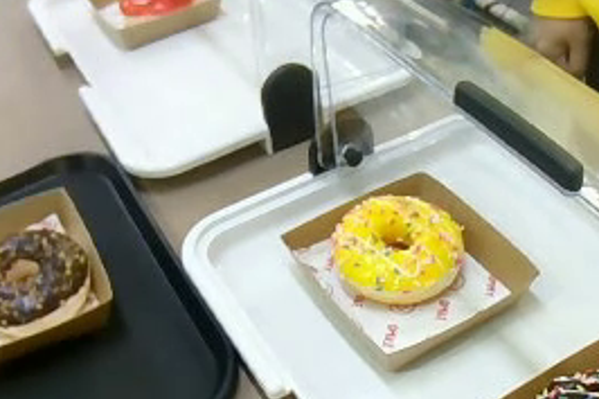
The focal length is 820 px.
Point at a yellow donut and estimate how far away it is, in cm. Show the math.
Location: (397, 244)
Edge pixels: (334, 250), (462, 250)
Size in pixels = 462 - 334 = 128 px
Real size ≈ 9.0 cm
Depth = focal length × real size / size in pixels = 820 × 9.0 / 128 = 57.7 cm
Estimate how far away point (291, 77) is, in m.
0.69
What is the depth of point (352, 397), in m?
0.52
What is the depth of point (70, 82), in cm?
82.3
